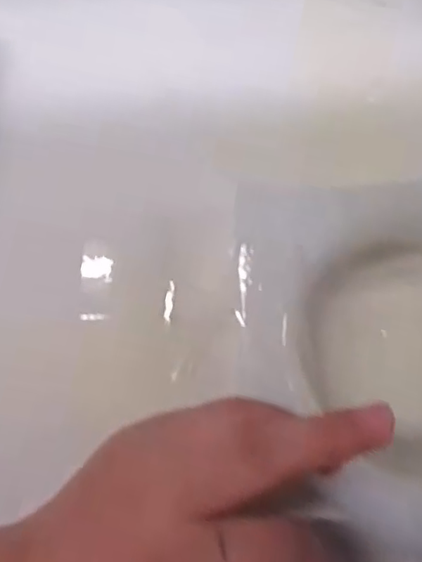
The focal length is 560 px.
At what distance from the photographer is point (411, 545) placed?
22.7 centimetres

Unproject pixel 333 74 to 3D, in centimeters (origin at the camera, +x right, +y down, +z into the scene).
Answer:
(6.7, -11.6, 29.5)

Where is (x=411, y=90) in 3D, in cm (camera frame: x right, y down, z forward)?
(10.5, -10.2, 28.7)

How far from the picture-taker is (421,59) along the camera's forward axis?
0.946 feet

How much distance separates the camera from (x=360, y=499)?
231 mm

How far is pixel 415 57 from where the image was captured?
0.289m

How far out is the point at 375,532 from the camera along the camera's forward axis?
0.229 meters

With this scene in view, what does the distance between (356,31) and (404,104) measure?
5.1cm

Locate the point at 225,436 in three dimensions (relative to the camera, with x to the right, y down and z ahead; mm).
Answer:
(4, 47, 203)

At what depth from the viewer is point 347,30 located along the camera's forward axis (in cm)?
29.6

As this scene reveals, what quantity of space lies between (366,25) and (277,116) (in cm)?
7.1

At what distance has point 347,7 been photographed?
29.6 centimetres

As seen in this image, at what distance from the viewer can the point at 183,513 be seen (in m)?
0.192

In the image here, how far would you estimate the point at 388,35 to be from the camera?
293 millimetres
